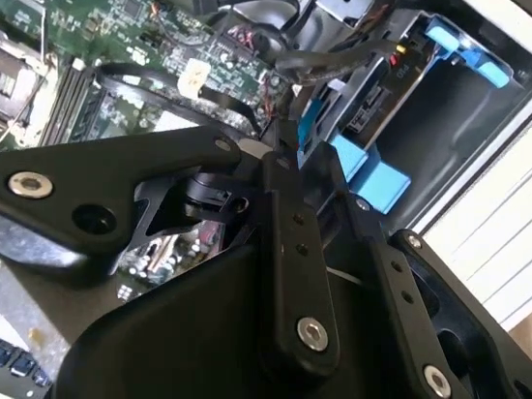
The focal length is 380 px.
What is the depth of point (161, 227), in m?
0.10
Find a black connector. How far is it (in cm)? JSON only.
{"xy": [203, 4], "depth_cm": 27.8}
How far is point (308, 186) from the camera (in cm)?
14.2
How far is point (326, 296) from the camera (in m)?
0.07
